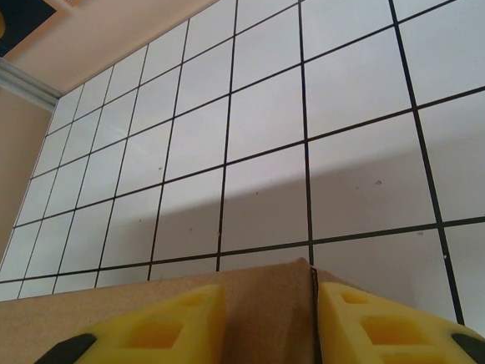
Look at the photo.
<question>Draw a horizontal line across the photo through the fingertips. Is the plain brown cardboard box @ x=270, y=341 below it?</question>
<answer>Yes</answer>
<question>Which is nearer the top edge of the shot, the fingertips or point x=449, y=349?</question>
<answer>The fingertips</answer>
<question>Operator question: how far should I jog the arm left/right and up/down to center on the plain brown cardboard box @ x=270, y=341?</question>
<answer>Left by 1 millimeter, then down by 7 millimeters</answer>
